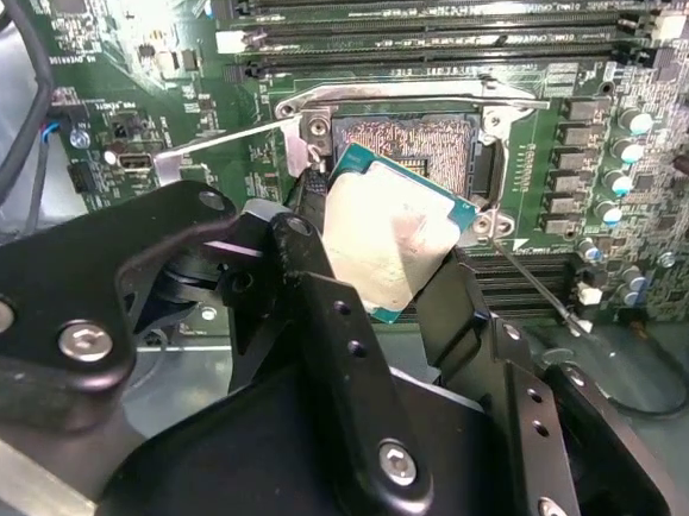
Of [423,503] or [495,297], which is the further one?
[495,297]

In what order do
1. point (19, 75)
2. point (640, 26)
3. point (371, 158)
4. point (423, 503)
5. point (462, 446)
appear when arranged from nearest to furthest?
1. point (423, 503)
2. point (462, 446)
3. point (371, 158)
4. point (640, 26)
5. point (19, 75)

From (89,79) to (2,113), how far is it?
2.14 inches

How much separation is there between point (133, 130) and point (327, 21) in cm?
9.0

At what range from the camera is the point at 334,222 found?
14.1cm

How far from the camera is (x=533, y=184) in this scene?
206 mm

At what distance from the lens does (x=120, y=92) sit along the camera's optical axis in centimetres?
18.7

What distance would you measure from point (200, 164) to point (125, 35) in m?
0.06

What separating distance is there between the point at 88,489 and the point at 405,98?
0.17 meters

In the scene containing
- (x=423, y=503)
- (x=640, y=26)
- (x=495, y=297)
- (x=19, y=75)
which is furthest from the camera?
(x=495, y=297)

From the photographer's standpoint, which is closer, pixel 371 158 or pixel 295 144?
pixel 371 158

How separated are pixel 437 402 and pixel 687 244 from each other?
20.2 cm

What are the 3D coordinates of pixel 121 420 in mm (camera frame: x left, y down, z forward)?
(30, 22, 63)

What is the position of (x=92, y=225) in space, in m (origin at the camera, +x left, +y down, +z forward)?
(0.042, -0.005, 0.079)

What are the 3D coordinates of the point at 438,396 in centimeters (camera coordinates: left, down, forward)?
(-1.7, 2.6, 8.7)

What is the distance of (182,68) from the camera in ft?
0.59

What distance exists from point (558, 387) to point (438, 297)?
4.5 cm

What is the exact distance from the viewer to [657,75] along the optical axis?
7.08 inches

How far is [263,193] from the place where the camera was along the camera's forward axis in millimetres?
210

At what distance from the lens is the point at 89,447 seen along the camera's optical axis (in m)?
0.06

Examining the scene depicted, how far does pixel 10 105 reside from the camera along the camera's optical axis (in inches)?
8.00

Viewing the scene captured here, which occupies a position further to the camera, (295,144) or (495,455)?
(295,144)

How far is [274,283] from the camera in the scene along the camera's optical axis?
10.1 centimetres
